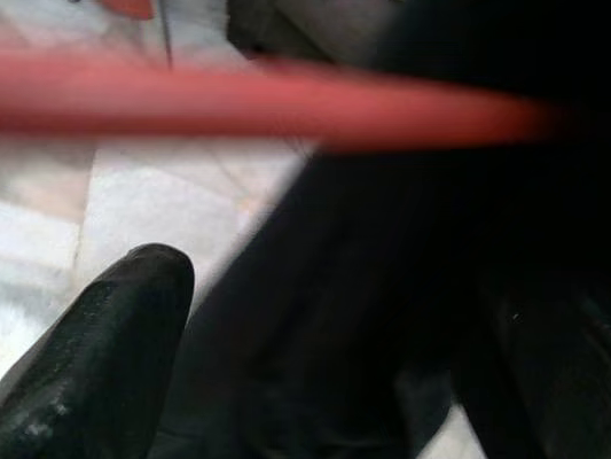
Question: From where the camera sits, does the surface at x=143, y=204 lie nearer than the surface at x=154, y=421?
a) Yes
b) No
Answer: b

Question: Please give distance of the surface at x=154, y=421 from the surface at x=174, y=334.
Answer: 1.6 cm

Question: the camera and the surface at x=41, y=298 more than 35 cm apart?
a) No
b) Yes
Answer: b

